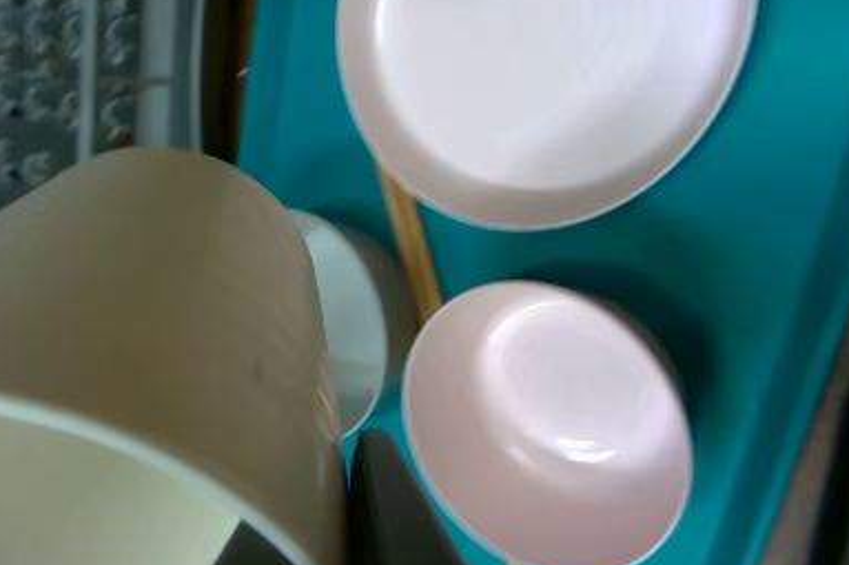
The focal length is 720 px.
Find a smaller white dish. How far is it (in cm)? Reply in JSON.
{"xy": [546, 415], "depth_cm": 31.3}
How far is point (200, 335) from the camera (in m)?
0.075
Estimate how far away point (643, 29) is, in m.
0.286
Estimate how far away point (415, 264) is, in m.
0.365
